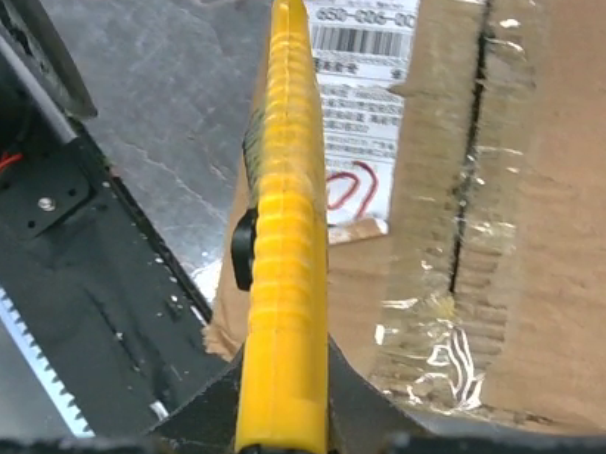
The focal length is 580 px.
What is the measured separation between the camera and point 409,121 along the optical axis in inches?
9.53

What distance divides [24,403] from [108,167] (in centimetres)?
19.1

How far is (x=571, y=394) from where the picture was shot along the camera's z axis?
21.3 cm

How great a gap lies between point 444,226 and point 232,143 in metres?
0.25

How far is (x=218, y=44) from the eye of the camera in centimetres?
46.6

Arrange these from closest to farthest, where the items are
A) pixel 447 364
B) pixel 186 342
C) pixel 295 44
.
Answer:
pixel 295 44
pixel 447 364
pixel 186 342

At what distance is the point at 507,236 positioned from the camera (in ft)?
0.75

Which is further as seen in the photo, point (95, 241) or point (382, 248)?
point (95, 241)

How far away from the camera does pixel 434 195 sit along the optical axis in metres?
0.23

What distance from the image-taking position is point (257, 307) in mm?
75

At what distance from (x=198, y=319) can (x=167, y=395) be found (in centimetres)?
5.9

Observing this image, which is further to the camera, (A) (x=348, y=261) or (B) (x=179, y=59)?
(B) (x=179, y=59)

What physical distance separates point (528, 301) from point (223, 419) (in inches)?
6.71

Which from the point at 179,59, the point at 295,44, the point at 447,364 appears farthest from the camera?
the point at 179,59

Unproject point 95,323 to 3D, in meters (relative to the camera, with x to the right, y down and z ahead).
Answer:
(-0.157, 0.073, 0.429)

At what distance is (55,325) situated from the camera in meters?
0.43

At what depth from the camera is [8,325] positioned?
0.44 metres

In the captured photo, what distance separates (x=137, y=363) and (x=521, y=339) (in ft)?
0.96

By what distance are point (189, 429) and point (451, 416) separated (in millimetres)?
164

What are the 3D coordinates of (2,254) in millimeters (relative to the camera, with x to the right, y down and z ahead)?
(-237, 22, 449)

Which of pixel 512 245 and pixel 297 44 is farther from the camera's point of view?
pixel 512 245

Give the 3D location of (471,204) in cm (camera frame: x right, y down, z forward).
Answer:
(6.7, -0.9, 23.2)

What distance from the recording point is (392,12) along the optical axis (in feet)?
0.83
